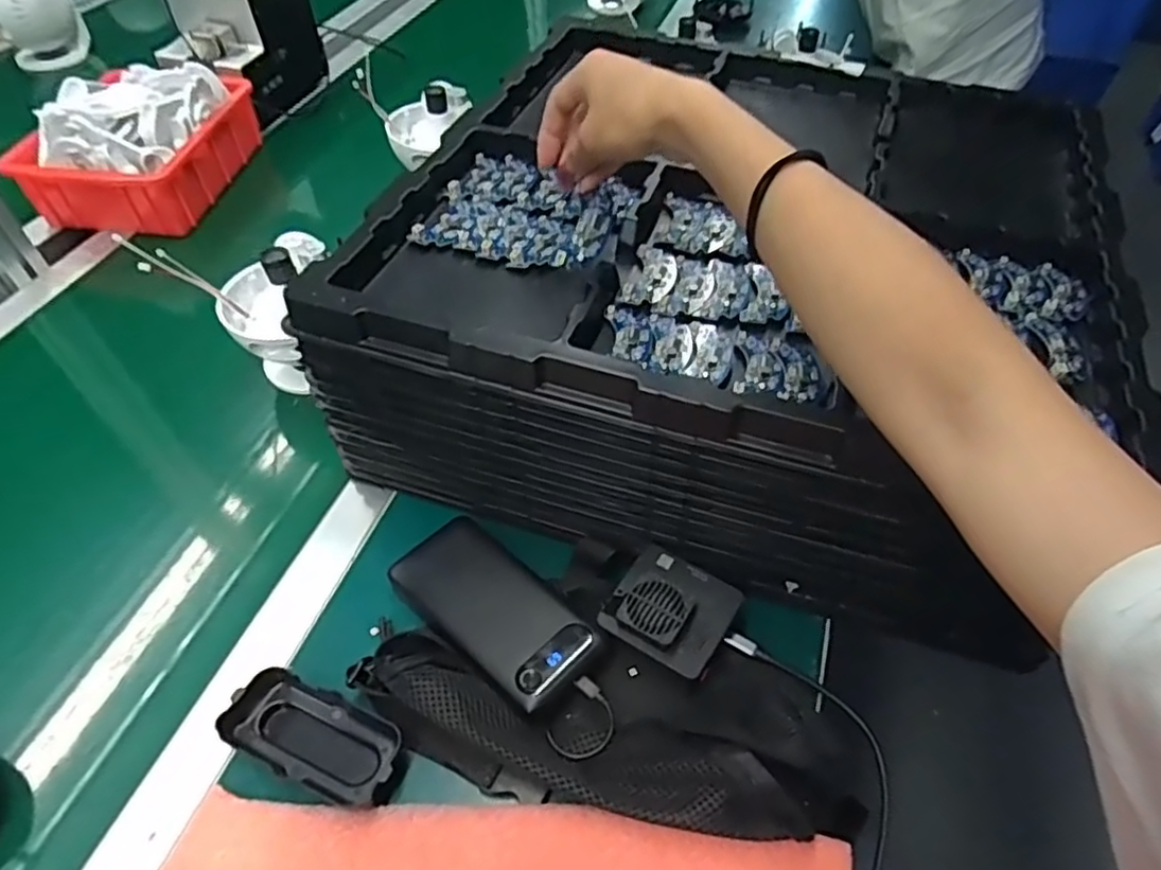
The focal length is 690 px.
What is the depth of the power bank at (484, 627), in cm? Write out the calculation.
Edge pixels: (420, 543), (574, 680)
Actual size ~ 14.1 cm
Size in pixels = sqrt((574 - 420)**2 + (680 - 543)**2) = 206 px
Depth = focal length * actual size / size in pixels = 690 * 14.1 / 206 = 47.2 cm
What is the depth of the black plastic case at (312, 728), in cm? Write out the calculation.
Edge pixels: (232, 696), (399, 781)
Actual size ~ 11.5 cm
Size in pixels = sqrt((399 - 232)**2 + (781 - 696)**2) = 187 px
Depth = focal length * actual size / size in pixels = 690 * 11.5 / 187 = 42.4 cm
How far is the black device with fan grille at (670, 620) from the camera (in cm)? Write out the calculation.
Edge pixels: (621, 579), (722, 639)
Actual size ~ 7.8 cm
Size in pixels = sqrt((722 - 621)**2 + (639 - 579)**2) = 117 px
Depth = focal length * actual size / size in pixels = 690 * 7.8 / 117 = 46.0 cm
